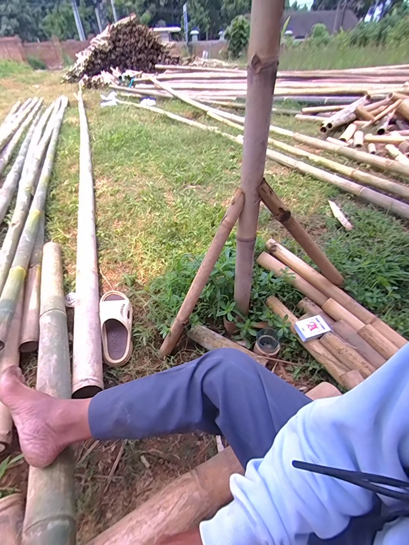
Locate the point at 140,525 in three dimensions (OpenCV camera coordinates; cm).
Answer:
(-11.9, 46.9, 46.0)

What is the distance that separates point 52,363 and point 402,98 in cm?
253.1

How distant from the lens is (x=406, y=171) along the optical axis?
4.628ft

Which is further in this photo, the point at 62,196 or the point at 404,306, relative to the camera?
the point at 62,196

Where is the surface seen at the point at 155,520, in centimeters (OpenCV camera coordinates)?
(-9.2, 46.4, 46.3)

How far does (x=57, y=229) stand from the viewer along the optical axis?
52.87 inches

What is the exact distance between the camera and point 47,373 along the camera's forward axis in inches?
24.96

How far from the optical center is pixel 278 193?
1479 millimetres

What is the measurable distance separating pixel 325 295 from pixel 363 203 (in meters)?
0.72

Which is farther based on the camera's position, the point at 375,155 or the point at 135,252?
the point at 375,155

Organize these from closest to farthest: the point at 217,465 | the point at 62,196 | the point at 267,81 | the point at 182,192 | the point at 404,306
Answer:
the point at 267,81, the point at 217,465, the point at 404,306, the point at 182,192, the point at 62,196

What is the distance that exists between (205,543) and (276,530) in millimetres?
86

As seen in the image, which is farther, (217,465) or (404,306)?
(404,306)

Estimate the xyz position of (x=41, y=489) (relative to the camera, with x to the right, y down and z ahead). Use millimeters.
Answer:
(-292, 388, 444)

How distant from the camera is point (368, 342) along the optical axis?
74.7 centimetres

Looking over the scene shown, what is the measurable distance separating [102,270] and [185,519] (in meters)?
0.87

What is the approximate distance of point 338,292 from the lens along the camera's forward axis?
0.87 m

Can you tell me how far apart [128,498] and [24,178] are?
1.88 meters

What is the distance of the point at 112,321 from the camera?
0.86 m

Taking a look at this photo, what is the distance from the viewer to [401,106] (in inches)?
65.83

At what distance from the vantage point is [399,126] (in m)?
1.66

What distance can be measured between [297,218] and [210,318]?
73.5 centimetres

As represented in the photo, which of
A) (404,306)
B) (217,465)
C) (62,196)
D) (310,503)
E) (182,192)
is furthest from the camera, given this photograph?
(62,196)
